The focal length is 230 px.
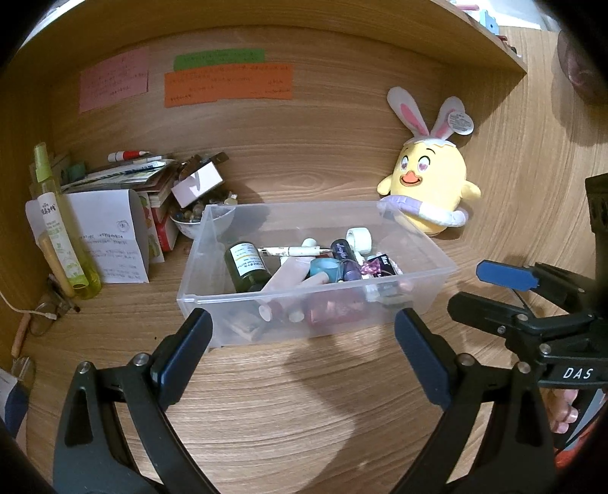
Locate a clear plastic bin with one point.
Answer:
(213, 304)

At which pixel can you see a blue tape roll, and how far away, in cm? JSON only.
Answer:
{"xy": [323, 268], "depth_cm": 25.8}

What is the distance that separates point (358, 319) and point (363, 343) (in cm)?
2.8

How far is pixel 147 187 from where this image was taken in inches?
9.55

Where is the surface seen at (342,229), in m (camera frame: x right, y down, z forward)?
(0.056, -0.024, 0.340)

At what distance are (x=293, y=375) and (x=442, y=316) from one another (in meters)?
0.19

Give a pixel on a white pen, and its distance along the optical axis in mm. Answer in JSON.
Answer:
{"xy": [296, 251], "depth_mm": 285}

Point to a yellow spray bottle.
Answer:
(61, 236)

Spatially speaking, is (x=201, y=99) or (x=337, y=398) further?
(x=201, y=99)

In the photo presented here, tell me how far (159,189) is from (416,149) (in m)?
0.40

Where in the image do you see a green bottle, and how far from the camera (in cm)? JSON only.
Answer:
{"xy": [247, 266], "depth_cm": 23.2}

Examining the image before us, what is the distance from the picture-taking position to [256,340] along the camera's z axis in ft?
0.67

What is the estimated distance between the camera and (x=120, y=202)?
200mm

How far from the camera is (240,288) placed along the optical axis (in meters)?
0.23

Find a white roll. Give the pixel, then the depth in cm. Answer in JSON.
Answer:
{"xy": [359, 239], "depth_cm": 31.2}

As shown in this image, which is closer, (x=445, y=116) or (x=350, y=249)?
(x=350, y=249)

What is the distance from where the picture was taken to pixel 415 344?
8.5cm

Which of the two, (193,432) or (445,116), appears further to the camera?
(445,116)

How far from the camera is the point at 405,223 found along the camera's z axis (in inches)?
11.36

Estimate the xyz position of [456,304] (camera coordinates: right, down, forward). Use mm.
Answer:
(90, 34, 114)

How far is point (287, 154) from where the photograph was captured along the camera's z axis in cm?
38.4

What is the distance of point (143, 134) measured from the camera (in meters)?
0.29

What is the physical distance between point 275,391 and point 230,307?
0.08m
